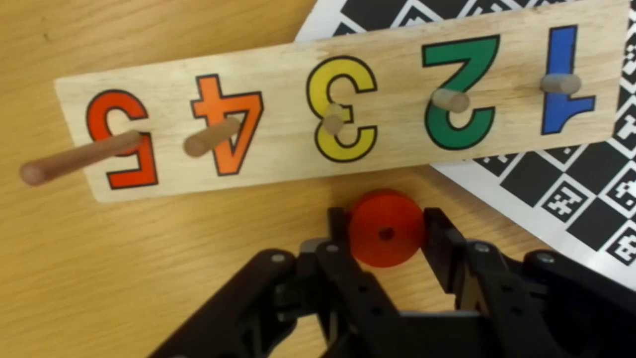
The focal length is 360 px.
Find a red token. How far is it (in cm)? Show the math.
Position in the image: (385, 214)
Endpoints: (386, 189), (386, 267)
Span in pixels = 267 − 189 = 78 px
Real span ≈ 3.5 cm
Depth = focal length × real span ÷ span in pixels = 360 × 3.5 ÷ 78 = 16.2 cm
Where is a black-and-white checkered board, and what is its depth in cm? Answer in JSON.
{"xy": [570, 183], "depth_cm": 16.2}
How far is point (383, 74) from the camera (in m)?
0.14
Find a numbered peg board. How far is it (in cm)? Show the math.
Position in the image: (487, 55)
Endpoints: (340, 36), (360, 171)
Span in pixels = √((360 − 340)² + (171 − 36)²) = 136 px
Real span ≈ 5.2 cm
Depth = focal length × real span ÷ span in pixels = 360 × 5.2 ÷ 136 = 13.8 cm
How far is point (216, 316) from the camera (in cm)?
9.2
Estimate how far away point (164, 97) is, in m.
0.14
